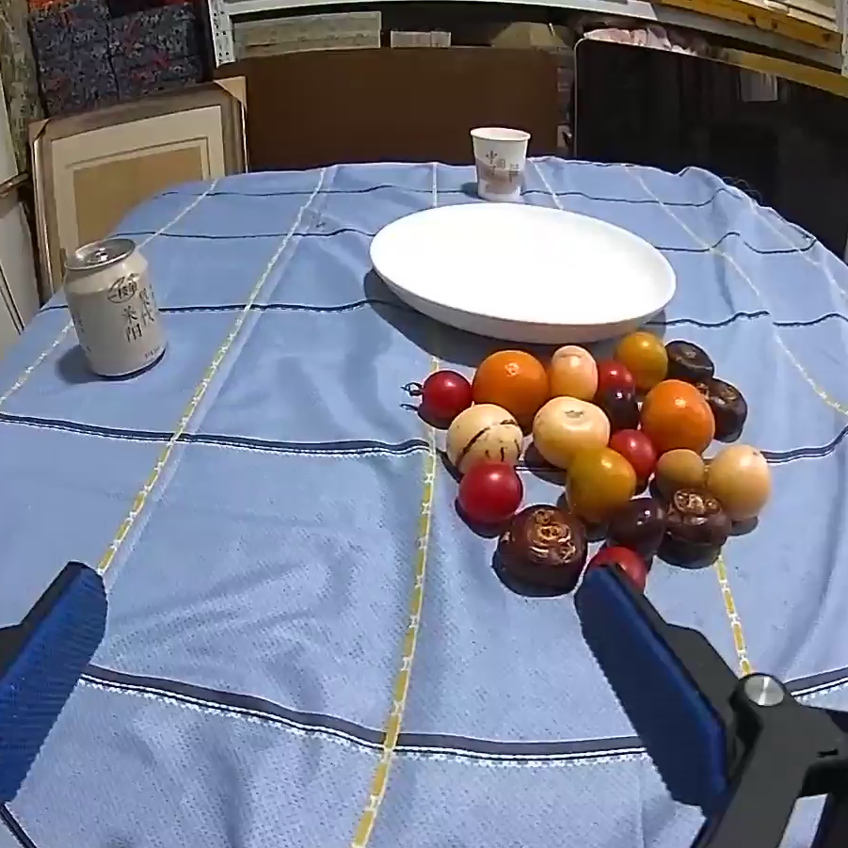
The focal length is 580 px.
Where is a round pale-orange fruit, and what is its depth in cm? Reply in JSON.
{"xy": [677, 418], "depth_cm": 28.0}
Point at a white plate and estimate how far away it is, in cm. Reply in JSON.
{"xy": [525, 273], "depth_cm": 48.3}
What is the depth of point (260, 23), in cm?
128.5
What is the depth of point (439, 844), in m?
0.16
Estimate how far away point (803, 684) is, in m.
0.17
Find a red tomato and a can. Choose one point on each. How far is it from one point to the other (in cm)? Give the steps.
Red tomato: at (488, 499), depth: about 26.7 cm
Can: at (106, 278), depth: about 36.5 cm
Difference in the image plane: about 26.5 cm
Depth difference = 36.5 - 26.7 = 9.8 cm
Straight-line distance = sqrt(difference in the image plane^2 + depth difference^2) = sqrt(26.5^2 + 9.8^2) = 28.3 cm
